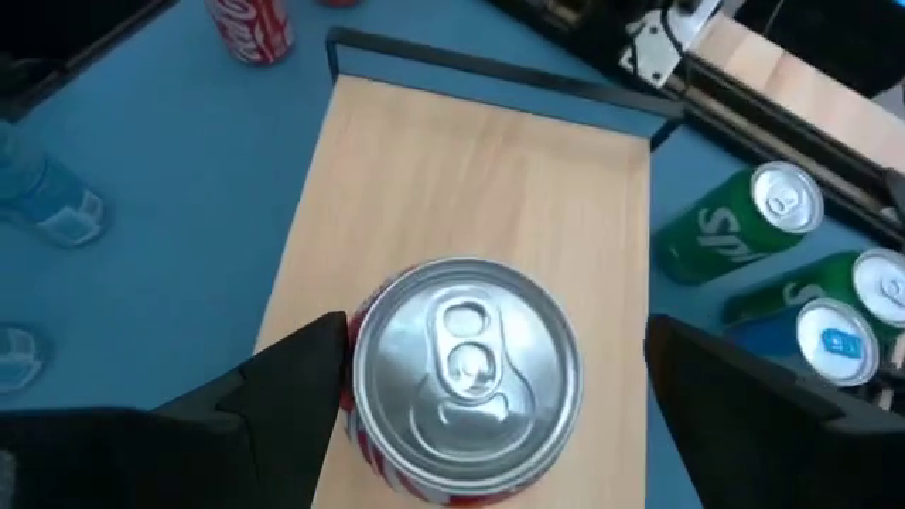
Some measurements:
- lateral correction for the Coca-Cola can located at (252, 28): Left
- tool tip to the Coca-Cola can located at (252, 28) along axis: 344 millimetres
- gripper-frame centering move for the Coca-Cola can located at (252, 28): Left 189 millimetres; up 104 millimetres
